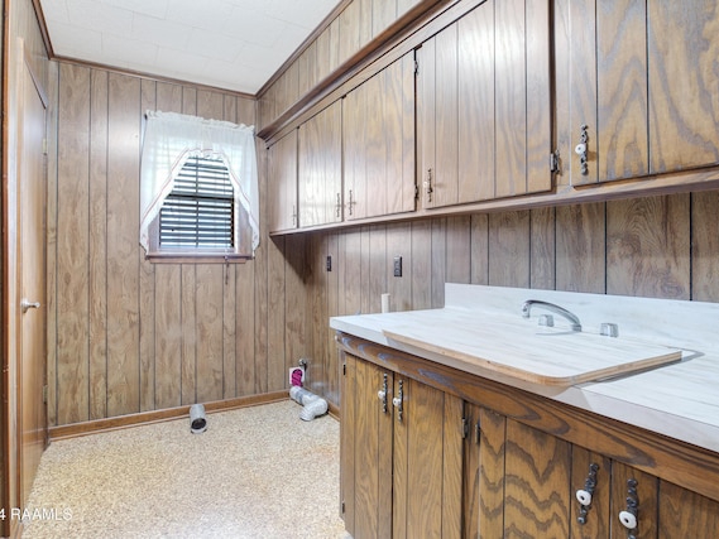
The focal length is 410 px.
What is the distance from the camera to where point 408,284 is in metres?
2.38

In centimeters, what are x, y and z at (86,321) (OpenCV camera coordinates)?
(-201, 38, 304)

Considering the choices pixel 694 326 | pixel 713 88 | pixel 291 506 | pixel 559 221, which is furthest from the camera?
pixel 291 506

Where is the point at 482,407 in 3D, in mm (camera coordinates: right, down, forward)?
(334, 374, 1105)

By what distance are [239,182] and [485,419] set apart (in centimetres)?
300

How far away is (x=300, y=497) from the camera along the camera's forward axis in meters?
2.16

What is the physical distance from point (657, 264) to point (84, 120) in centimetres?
359

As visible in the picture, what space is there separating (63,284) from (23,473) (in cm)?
142

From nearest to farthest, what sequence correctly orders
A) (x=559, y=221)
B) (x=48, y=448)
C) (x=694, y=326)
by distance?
(x=694, y=326), (x=559, y=221), (x=48, y=448)

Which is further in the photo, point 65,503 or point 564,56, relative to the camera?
point 65,503

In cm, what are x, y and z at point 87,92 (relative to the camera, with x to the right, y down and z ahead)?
(-199, -130, 302)

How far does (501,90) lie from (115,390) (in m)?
3.30

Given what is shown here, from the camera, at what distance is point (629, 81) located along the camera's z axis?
1031mm

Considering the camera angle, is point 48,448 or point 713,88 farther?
point 48,448

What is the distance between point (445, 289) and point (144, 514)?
6.13ft

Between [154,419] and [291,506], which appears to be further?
[154,419]

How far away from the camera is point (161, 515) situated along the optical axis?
202 centimetres

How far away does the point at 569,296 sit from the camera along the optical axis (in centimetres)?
149

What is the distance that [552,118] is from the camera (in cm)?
123

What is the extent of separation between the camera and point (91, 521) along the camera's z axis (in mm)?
1984

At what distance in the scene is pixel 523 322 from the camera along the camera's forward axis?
1.60 meters

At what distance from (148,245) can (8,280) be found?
1.57 m

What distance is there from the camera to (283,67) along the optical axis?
10.0ft
